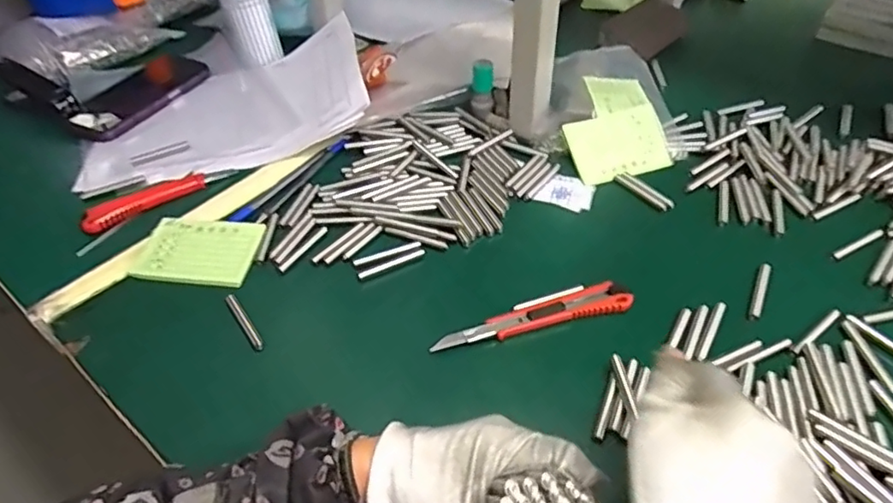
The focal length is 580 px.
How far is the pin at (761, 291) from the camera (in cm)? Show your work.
Edges: (767, 263), (753, 318)
Actual span across the view ≈ 4.5 cm
Span in pixels = √((767 − 753)² + (318 − 263)²) = 57 px
Distance from the camera = focal length × actual span ÷ span in pixels = 580 × 4.5 ÷ 57 = 45.8 cm
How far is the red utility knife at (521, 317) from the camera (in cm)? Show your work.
Edges: (434, 344), (634, 296)
Actual span across the view ≈ 15.2 cm
Span in pixels = √((634 − 434)² + (344 − 296)²) = 206 px
Distance from the camera = focal length × actual span ÷ span in pixels = 580 × 15.2 ÷ 206 = 42.8 cm
